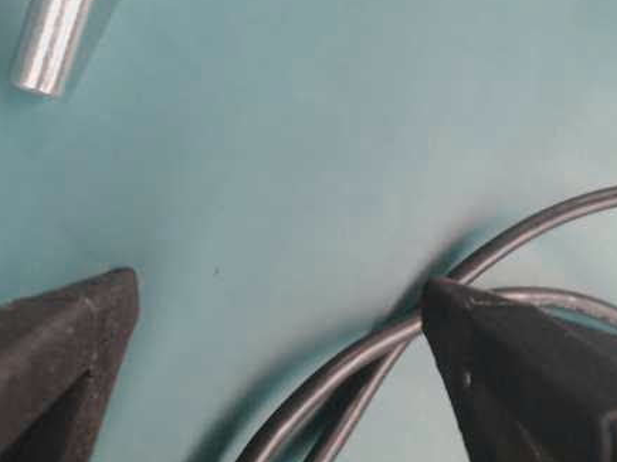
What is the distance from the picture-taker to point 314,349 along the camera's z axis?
0.653ft

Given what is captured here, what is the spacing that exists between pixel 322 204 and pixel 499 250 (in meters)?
0.045

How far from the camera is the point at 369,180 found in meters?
0.216

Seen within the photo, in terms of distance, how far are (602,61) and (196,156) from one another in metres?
0.134

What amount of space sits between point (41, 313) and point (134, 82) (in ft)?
0.256

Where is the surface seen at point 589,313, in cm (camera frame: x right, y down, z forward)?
(7.1, 2.1, 22.9)

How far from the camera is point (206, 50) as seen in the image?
0.203 m

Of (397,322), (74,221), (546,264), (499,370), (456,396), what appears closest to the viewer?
(499,370)

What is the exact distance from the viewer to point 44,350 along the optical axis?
0.115 m

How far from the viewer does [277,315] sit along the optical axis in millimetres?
197

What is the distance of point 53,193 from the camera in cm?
17.8

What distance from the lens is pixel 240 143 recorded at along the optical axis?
7.92 inches

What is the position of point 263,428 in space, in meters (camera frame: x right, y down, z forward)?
(-0.009, 0.040, 0.182)

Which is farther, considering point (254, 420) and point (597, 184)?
point (597, 184)

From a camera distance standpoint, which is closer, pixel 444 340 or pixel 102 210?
pixel 444 340

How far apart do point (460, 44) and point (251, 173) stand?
0.075 metres

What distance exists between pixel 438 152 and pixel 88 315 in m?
0.120

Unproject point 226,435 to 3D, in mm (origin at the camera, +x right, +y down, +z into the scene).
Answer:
(-17, 42, 186)

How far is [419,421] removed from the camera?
0.691 ft

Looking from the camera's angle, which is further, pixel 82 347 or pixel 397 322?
pixel 397 322

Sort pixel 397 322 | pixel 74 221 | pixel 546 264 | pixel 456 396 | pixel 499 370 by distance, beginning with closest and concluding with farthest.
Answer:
pixel 499 370, pixel 456 396, pixel 74 221, pixel 397 322, pixel 546 264

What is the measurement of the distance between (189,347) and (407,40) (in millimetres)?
100

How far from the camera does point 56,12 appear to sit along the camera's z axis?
170 millimetres
